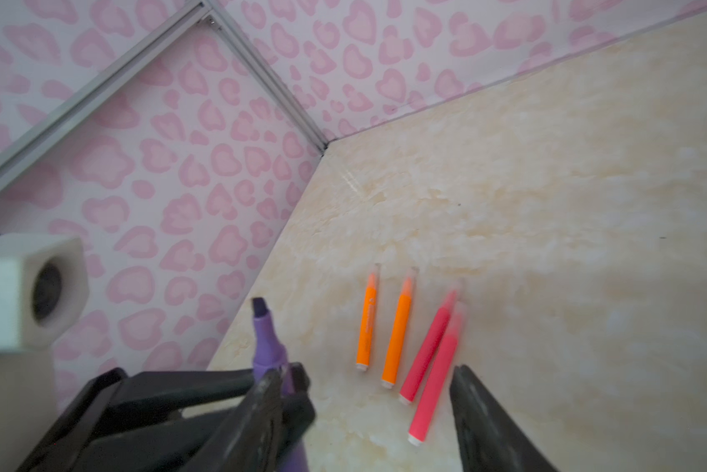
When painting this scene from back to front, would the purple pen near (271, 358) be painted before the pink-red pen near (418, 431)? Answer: No.
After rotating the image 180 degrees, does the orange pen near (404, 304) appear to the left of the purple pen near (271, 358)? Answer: Yes.
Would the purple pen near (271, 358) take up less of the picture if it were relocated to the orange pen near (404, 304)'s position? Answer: Yes.
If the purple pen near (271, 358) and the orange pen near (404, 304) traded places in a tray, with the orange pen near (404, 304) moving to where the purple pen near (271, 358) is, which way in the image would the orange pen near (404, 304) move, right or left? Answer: Left.
